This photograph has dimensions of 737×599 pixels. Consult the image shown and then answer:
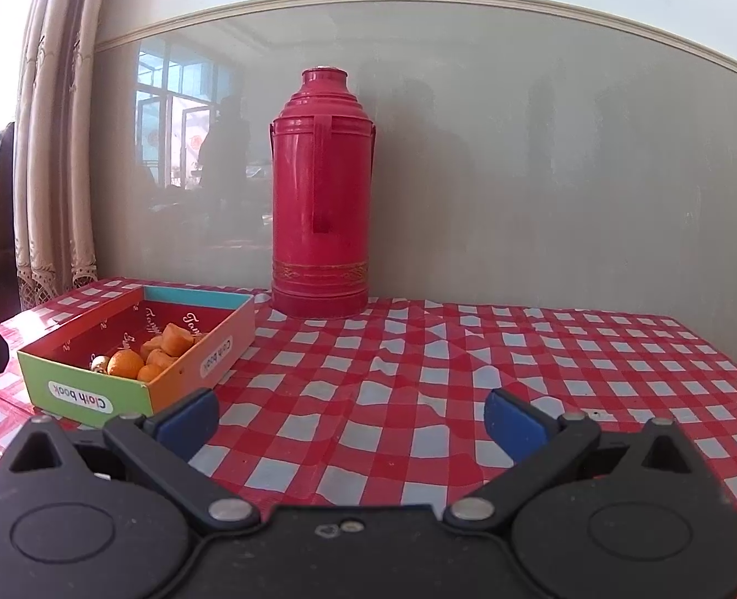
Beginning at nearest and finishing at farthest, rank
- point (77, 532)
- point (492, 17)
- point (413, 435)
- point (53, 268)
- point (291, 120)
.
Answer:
point (77, 532) → point (413, 435) → point (291, 120) → point (492, 17) → point (53, 268)

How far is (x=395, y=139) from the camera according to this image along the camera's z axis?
25.33 inches

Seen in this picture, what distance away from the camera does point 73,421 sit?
0.28 meters

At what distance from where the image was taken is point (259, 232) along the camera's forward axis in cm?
71.8

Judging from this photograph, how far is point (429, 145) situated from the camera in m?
0.64

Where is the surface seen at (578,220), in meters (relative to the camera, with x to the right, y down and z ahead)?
(0.359, -0.134, 0.629)

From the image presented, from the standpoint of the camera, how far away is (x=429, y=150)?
2.100ft

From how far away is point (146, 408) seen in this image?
0.26 m

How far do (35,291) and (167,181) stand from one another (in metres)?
0.37

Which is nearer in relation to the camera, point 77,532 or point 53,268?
point 77,532

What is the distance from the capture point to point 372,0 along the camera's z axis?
0.58 m

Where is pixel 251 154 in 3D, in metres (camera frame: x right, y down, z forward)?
(-0.208, -0.259, 0.684)

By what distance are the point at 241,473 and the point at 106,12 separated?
1.02m

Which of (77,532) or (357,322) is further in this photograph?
(357,322)

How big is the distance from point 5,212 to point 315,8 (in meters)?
0.82

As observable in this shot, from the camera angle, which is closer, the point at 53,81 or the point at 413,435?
the point at 413,435

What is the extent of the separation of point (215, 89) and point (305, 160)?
328 mm

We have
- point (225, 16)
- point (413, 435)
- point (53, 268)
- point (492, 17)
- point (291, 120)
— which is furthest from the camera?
point (53, 268)

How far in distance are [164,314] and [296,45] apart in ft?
1.66

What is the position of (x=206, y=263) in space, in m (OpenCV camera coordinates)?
(-0.312, -0.069, 0.749)

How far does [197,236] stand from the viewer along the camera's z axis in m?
0.74

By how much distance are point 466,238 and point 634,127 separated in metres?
0.38

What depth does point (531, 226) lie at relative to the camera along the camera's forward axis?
646 mm
